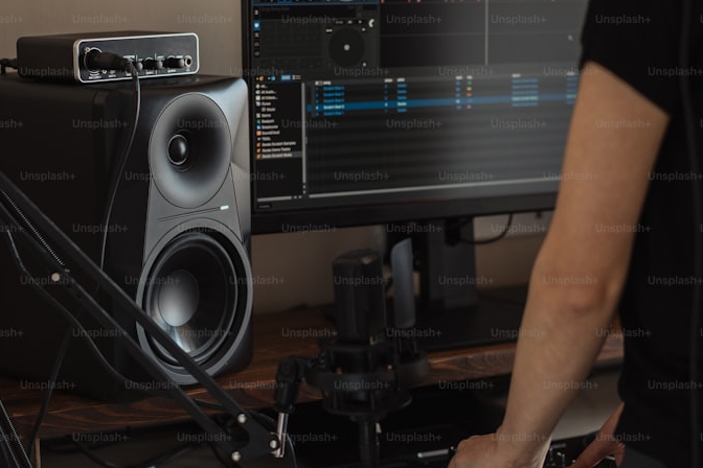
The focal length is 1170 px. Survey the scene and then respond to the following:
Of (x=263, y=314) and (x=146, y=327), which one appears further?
(x=263, y=314)

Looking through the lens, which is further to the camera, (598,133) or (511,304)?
(511,304)

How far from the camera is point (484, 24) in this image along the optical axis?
5.42 ft

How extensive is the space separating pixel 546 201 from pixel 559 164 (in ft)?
0.20

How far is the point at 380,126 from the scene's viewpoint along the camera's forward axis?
1.59 metres

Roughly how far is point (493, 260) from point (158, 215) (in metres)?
0.83

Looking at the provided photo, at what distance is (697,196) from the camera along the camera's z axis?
2.70 ft

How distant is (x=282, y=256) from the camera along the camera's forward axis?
1779 mm

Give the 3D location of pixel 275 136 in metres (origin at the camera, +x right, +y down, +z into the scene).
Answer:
(-0.10, -0.13, 1.53)

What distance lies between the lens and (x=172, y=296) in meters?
1.31

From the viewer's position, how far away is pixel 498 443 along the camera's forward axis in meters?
1.00

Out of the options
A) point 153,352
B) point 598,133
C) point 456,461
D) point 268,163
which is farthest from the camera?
point 268,163

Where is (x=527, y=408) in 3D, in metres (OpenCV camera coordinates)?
(0.14, 0.14, 0.94)

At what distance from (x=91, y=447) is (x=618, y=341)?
732 mm

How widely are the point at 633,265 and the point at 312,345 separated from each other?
74cm

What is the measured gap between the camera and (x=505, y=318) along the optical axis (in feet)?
5.53

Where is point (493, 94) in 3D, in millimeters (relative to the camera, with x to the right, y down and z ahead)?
(202, -199, 1665)

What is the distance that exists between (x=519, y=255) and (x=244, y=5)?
721 millimetres

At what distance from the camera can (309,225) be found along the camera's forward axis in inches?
61.0

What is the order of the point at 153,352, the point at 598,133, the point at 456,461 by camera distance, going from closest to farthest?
1. the point at 598,133
2. the point at 456,461
3. the point at 153,352

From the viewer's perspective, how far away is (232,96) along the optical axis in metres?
1.32

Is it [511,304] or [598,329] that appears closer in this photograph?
[598,329]

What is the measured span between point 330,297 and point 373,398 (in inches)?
30.9
